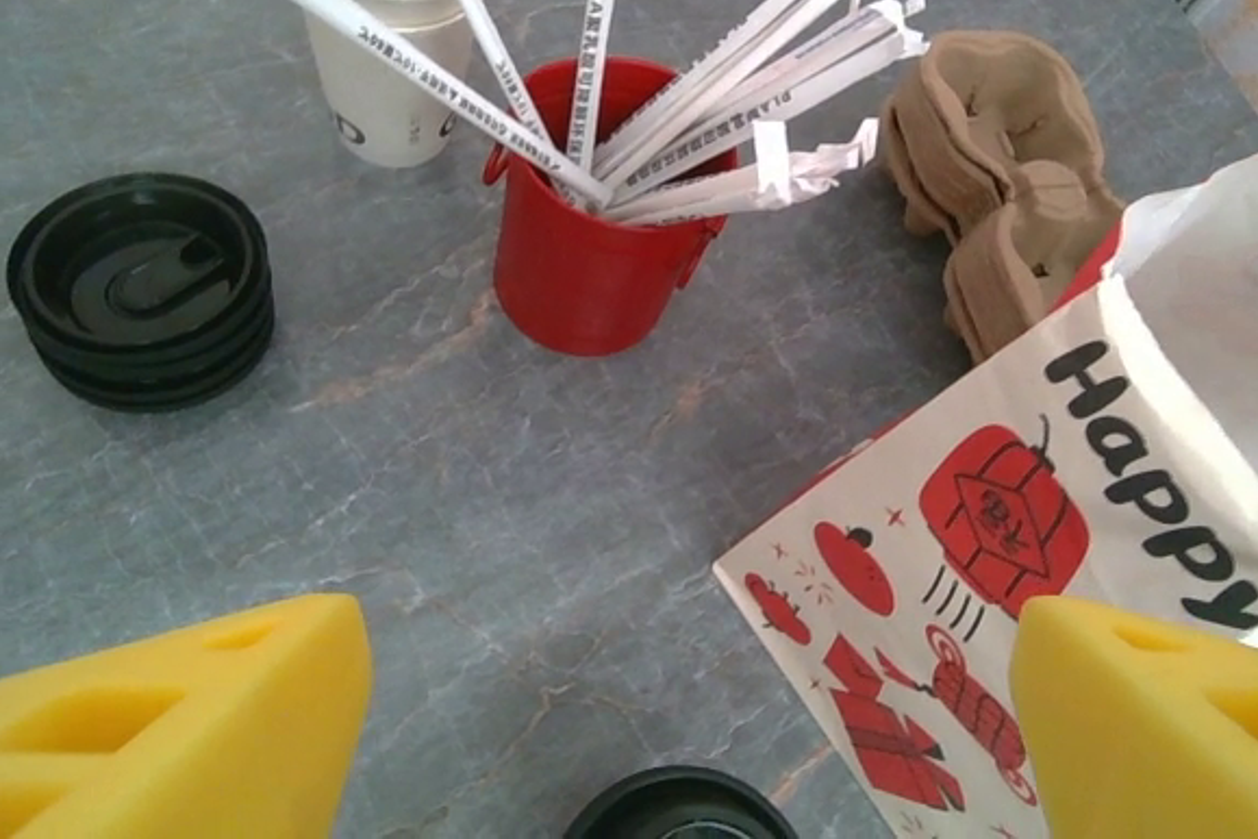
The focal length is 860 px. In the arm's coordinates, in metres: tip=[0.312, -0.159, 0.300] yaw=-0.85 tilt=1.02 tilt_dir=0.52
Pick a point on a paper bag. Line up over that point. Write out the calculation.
Paper bag: at (1076, 468)
Where the gripper would land: (476, 773)
Error right in the image ≈ 0.108 m
Error up in the image ≈ 0.052 m
Image right, in the arm's axes = (cos(yaw), sin(yaw)) = (cos(-0.85), sin(-0.85)) = (0.660, -0.751)
Image up, in the arm's axes = (-sin(yaw), cos(yaw)) = (0.751, 0.660)
Move = error right * image right + error up * image up = 0.108 * (0.660, -0.751) + 0.052 * (0.751, 0.660) = (0.110, -0.047) m
New position = tip + move = (0.312, -0.159) + (0.110, -0.047) = (0.422, -0.206) m
Distance to move = sqrt(0.110^2 + (-0.047)^2) = 0.120 m
Lined up before moving (within 0.02 m)? 0.120 >= 0.02, so no
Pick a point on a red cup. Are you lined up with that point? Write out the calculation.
Red cup: at (585, 283)
Where the gripper would land: (476, 773)
Error right in the image ≈ 0.020 m
Error up in the image ≈ 0.188 m
Image right, in the arm's axes = (cos(yaw), sin(yaw)) = (cos(-0.85), sin(-0.85)) = (0.660, -0.751)
Image up, in the arm's axes = (-sin(yaw), cos(yaw)) = (0.751, 0.660)
Move = error right * image right + error up * image up = 0.020 * (0.660, -0.751) + 0.188 * (0.751, 0.660) = (0.154, 0.109) m
New position = tip + move = (0.312, -0.159) + (0.154, 0.109) = (0.466, -0.050) m
Distance to move = sqrt(0.154^2 + 0.109^2) = 0.189 m
Lined up (within 0.02 m)? 0.189 >= 0.02, so no
